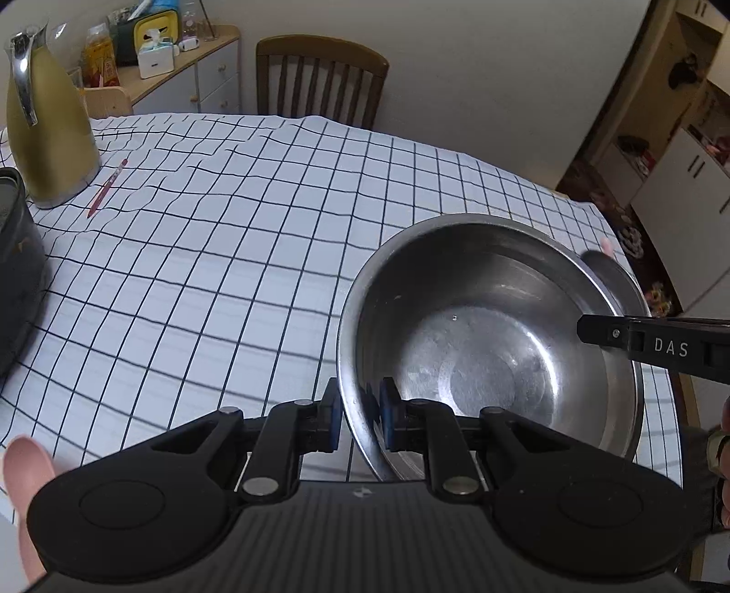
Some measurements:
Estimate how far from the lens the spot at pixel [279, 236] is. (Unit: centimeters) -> Close to 37.0 cm.
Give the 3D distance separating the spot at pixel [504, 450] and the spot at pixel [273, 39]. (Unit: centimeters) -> Around 119.1 cm.
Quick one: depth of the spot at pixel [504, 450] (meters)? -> About 0.072 m from the camera.
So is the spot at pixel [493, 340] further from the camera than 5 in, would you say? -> Yes.
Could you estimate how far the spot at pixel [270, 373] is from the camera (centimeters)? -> About 28.3 cm.
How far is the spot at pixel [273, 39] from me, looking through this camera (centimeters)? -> Around 81.6 cm.
